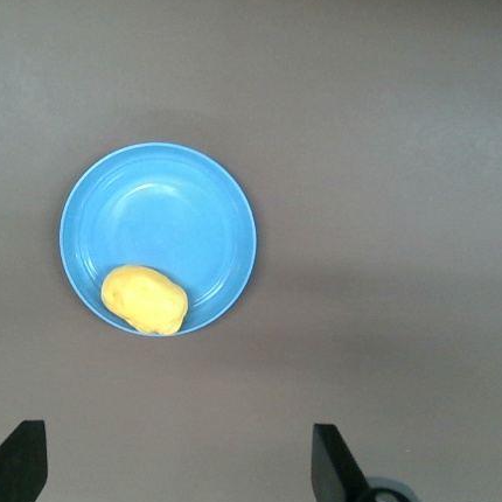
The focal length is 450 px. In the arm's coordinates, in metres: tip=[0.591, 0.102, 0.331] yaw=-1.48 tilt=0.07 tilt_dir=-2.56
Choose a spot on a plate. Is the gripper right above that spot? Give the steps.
Plate: pixel (157, 204)
Where the gripper would land: (189, 270)
Offset right in the picture ≈ -0.034 m
Offset up in the picture ≈ 0.070 m
Picture right, in the arm's axes = (cos(yaw), sin(yaw)) = (cos(-1.48), sin(-1.48)) = (0.091, -0.996)
Picture up, in the arm's axes = (-sin(yaw), cos(yaw)) = (0.996, 0.091)
Move = offset right · picture right + offset up · picture up = -0.034 · (0.091, -0.996) + 0.070 · (0.996, 0.091) = (0.067, 0.040) m
Goal = tip + move = (0.591, 0.102) + (0.067, 0.040) = (0.658, 0.142) m
Distance to move = √(0.067² + 0.040²) = 0.078 m
Lined up (within 0.02 m)? 0.078 ≥ 0.02, so no
